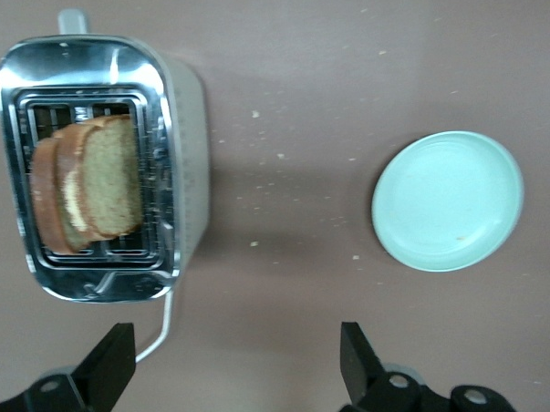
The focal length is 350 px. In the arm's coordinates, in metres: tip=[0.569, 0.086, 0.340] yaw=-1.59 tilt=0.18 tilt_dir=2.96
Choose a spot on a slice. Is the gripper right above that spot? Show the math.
Slice: pixel (58, 234)
Going straight down, the gripper lands at: (260, 176)
Offset right in the image ~ -0.156 m
Offset up in the image ~ 0.003 m
Image right, in the arm's axes = (cos(yaw), sin(yaw)) = (cos(-1.59), sin(-1.59)) = (-0.019, -1.000)
Image up, in the arm's axes = (-sin(yaw), cos(yaw)) = (1.000, -0.019)
Move = offset right * image right + offset up * image up = -0.156 * (-0.019, -1.000) + 0.003 * (1.000, -0.019) = (0.006, 0.156) m
New position = tip + move = (0.569, 0.086) + (0.006, 0.156) = (0.575, 0.242) m
Distance to move = sqrt(0.006**2 + 0.156**2) = 0.156 m
Lined up (within 0.02 m)? 0.156 >= 0.02, so no
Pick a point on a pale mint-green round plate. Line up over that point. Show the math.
Pale mint-green round plate: pixel (447, 201)
Going straight down, the gripper lands at: (260, 176)
Offset right in the image ~ 0.263 m
Offset up in the image ~ -0.040 m
Image right, in the arm's axes = (cos(yaw), sin(yaw)) = (cos(-1.59), sin(-1.59)) = (-0.019, -1.000)
Image up, in the arm's axes = (-sin(yaw), cos(yaw)) = (1.000, -0.019)
Move = offset right * image right + offset up * image up = 0.263 * (-0.019, -1.000) + (-0.040) * (1.000, -0.019) = (-0.045, -0.262) m
New position = tip + move = (0.569, 0.086) + (-0.045, -0.262) = (0.524, -0.176) m
Distance to move = sqrt((-0.045)**2 + (-0.262)**2) = 0.266 m
Lined up to begin with (within 0.02 m)? 0.266 >= 0.02, so no
